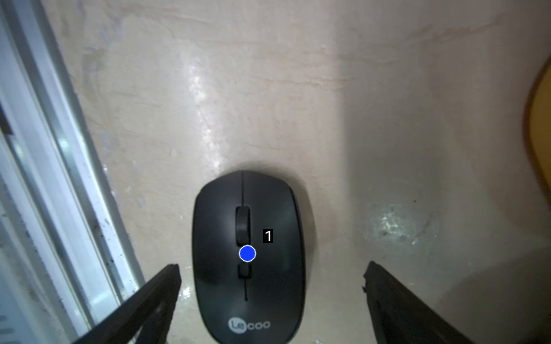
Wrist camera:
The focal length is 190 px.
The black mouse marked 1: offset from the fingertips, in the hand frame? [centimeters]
Left by 1.3 centimeters / up by 1.1 centimeters / forward by 0.6 centimeters

